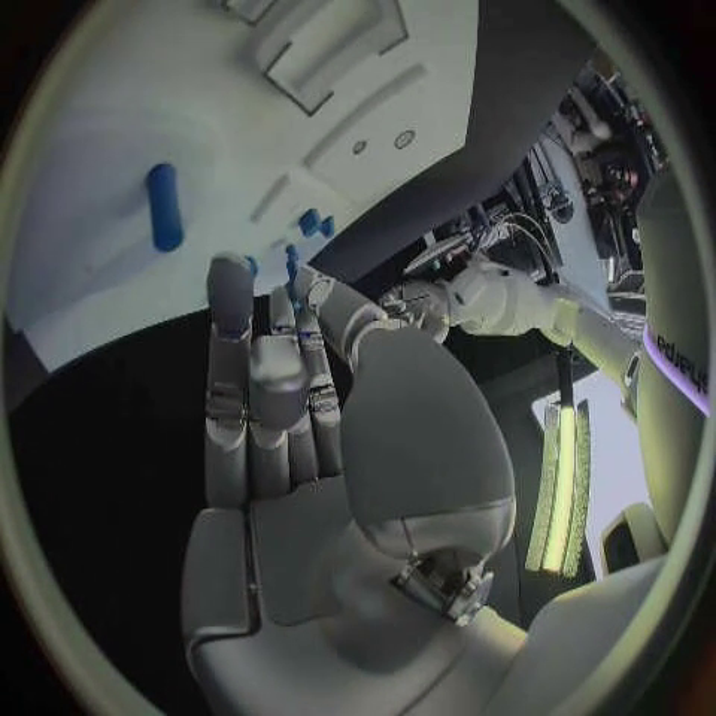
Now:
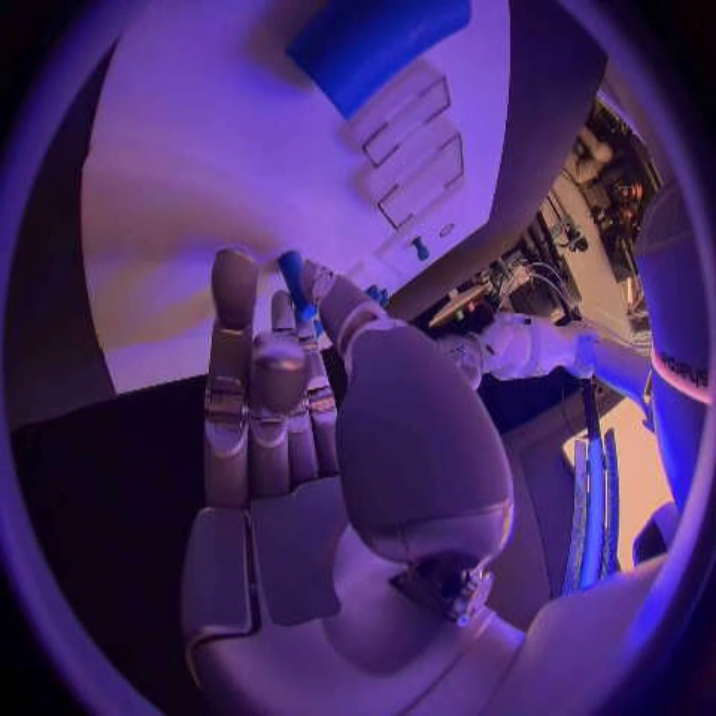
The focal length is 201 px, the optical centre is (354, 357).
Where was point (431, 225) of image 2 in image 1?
[382, 132]
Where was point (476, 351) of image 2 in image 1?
[444, 300]
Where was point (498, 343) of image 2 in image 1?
[469, 293]
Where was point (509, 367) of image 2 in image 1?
[480, 321]
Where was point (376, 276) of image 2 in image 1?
[314, 197]
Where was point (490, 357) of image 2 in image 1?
[458, 306]
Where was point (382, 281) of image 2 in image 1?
[324, 204]
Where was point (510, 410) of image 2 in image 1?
[483, 364]
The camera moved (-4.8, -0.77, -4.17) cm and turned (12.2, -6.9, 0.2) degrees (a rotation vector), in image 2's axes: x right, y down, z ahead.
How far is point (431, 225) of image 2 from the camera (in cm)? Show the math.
In image 1: (382, 132)
Lens distortion: too large to triangulate
Depth by eye ≈ 20.2 cm
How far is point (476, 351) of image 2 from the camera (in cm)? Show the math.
In image 1: (444, 300)
Lens distortion: too large to triangulate
Depth by eye ≈ 33.7 cm
